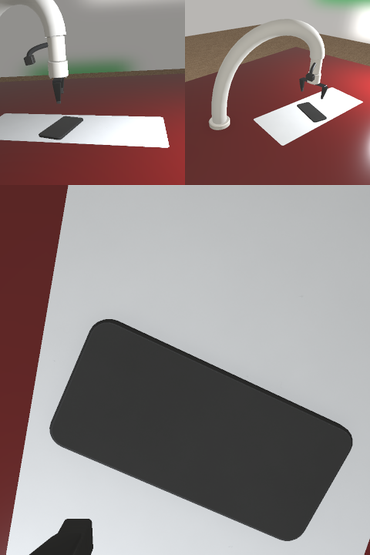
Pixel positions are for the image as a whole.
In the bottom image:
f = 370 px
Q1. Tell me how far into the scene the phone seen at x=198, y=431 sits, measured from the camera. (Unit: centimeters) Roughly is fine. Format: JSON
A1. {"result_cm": 21}

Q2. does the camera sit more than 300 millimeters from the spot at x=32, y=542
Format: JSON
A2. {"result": false}

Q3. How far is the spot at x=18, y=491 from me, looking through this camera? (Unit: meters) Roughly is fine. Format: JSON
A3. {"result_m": 0.22}

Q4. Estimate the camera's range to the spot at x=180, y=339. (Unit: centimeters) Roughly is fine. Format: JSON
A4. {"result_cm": 21}

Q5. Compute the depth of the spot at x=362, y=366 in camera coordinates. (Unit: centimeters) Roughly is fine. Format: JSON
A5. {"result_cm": 21}

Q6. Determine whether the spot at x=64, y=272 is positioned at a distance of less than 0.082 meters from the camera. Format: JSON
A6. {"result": false}

